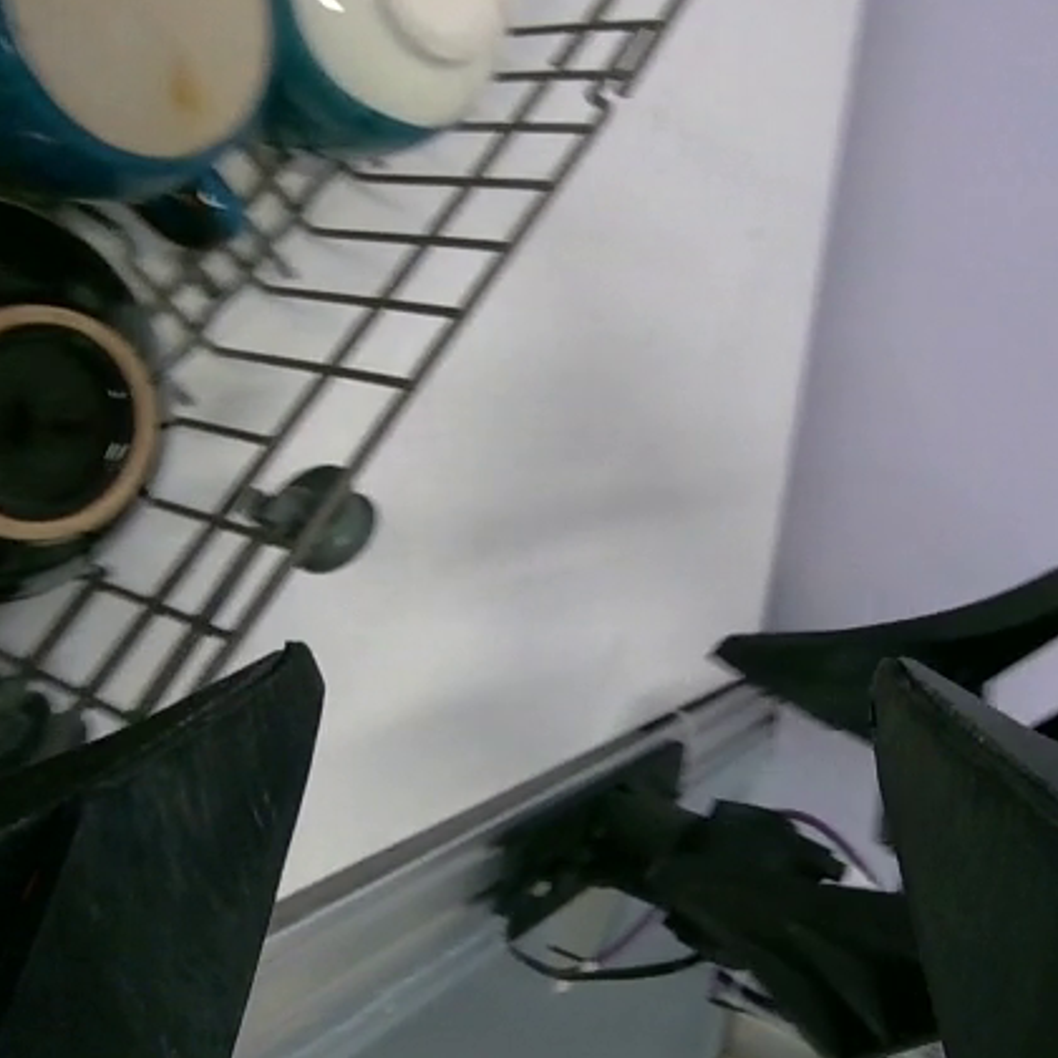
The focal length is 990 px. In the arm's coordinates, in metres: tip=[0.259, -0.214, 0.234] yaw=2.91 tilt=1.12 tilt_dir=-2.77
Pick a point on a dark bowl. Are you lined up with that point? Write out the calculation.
Dark bowl: pixel (18, 411)
Spot straight below the gripper: (39, 511)
Gap right in the image ≈ 0.001 m
Gap up in the image ≈ 0.023 m
Image right, in the arm's axes = (cos(yaw), sin(yaw)) = (cos(2.91), sin(2.91)) = (-0.973, 0.230)
Image up, in the arm's axes = (-sin(yaw), cos(yaw)) = (-0.230, -0.973)
Move = gap right · image right + gap up · image up = 0.001 · (-0.973, 0.230) + 0.023 · (-0.230, -0.973) = (-0.006, -0.022) m
Goal = tip + move = (0.259, -0.214) + (-0.006, -0.022) = (0.253, -0.236) m
Distance to move = √((-0.006)² + (-0.022)²) = 0.023 m
Lined up (within 0.02 m)? 0.023 ≥ 0.02, so no
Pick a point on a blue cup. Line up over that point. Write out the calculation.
Blue cup: pixel (132, 46)
Spot straight below the gripper: (39, 511)
Gap right in the image ≈ 0.037 m
Gap up in the image ≈ 0.099 m
Image right, in the arm's axes = (cos(yaw), sin(yaw)) = (cos(2.91), sin(2.91)) = (-0.973, 0.230)
Image up, in the arm's axes = (-sin(yaw), cos(yaw)) = (-0.230, -0.973)
Move = gap right · image right + gap up · image up = 0.037 · (-0.973, 0.230) + 0.099 · (-0.230, -0.973) = (-0.059, -0.088) m
Goal = tip + move = (0.259, -0.214) + (-0.059, -0.088) = (0.200, -0.302) m
Distance to move = √((-0.059)² + (-0.088)²) = 0.106 m
Lined up already (within 0.02 m)? 0.106 ≥ 0.02, so no
